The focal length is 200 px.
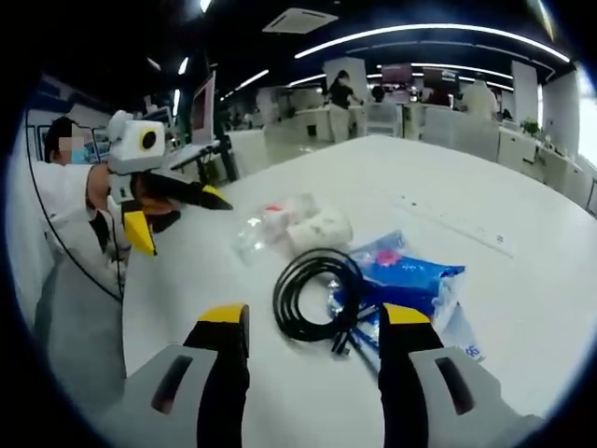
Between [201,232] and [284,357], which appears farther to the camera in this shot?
[201,232]

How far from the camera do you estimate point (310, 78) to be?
440.0cm

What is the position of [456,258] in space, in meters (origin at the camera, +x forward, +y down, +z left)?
(0.232, 0.059, -0.222)

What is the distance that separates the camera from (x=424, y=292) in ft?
0.43

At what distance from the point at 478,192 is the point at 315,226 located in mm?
440

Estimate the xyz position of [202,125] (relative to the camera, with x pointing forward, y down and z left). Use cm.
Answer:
(57.5, -33.2, 37.8)

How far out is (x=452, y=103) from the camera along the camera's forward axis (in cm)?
202.1

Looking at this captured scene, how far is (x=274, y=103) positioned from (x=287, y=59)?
138.8 cm

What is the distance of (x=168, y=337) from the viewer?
0.604ft

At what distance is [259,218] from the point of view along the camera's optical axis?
1.051 ft

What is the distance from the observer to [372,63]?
3.71 metres

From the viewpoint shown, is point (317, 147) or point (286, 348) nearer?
point (286, 348)

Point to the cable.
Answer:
(312, 299)

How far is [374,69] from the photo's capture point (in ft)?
12.39

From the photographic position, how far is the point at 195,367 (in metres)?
0.05

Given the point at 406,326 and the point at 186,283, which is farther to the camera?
the point at 186,283

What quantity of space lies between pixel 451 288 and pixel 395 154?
2.089 feet

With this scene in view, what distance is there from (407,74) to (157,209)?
3644 mm
